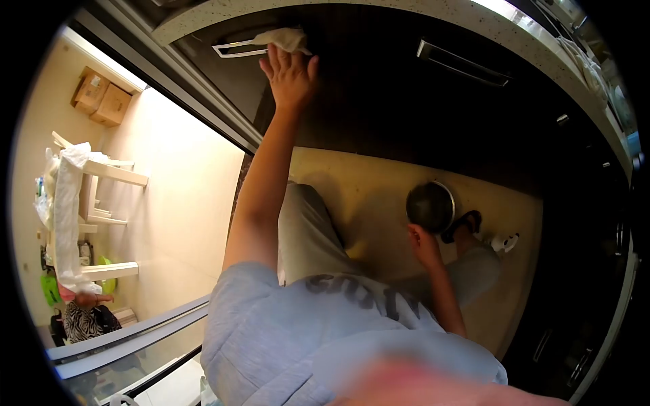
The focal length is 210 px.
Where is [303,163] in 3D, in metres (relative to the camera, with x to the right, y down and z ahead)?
(-0.120, -0.199, 0.940)

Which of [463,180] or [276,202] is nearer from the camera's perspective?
[276,202]

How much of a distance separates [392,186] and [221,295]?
815 mm

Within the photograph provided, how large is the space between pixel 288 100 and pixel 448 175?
2.741ft

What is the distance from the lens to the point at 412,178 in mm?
869

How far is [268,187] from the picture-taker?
304 millimetres

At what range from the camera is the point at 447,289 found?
14.82 inches

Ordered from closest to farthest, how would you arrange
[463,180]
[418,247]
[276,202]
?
[276,202] → [418,247] → [463,180]

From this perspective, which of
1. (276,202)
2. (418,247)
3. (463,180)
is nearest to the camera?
(276,202)

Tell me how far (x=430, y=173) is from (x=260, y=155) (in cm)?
81.1

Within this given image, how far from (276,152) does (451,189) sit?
0.86 meters

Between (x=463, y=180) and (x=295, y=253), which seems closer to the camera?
(x=295, y=253)

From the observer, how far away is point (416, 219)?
0.82 meters

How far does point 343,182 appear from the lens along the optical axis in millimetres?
914

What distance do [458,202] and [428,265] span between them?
61.6cm

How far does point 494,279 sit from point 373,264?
1.767 ft

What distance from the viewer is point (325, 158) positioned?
93.3cm

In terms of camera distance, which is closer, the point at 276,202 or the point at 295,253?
the point at 276,202

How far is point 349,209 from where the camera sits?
902mm

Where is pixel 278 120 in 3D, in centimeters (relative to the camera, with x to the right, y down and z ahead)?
(-8.6, -14.7, 32.4)

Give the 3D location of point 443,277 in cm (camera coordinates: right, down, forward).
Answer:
(25.4, 15.7, 39.3)

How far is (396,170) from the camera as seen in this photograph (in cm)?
88.8

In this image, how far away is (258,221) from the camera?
0.29 m
